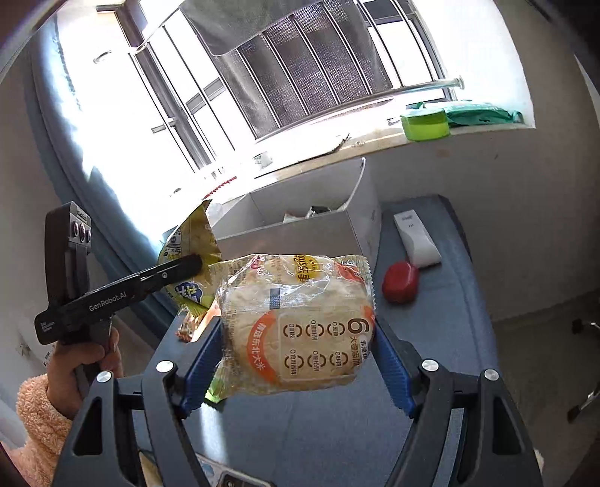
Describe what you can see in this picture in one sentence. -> A gripper holds a clear packet of food in front of a blue-grey surface with an open white box and a small red object, while a hand at the left holds another black gripper device near a bright window.
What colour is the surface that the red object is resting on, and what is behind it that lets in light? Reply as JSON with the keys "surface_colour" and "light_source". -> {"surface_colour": "blue-grey", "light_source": "window"}
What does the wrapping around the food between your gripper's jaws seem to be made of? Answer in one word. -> Plastic
Report the depth value at the white box @ x=300, y=240. Report lengths in cm. -> 29.7 cm
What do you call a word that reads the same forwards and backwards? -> It's called a palindrome.
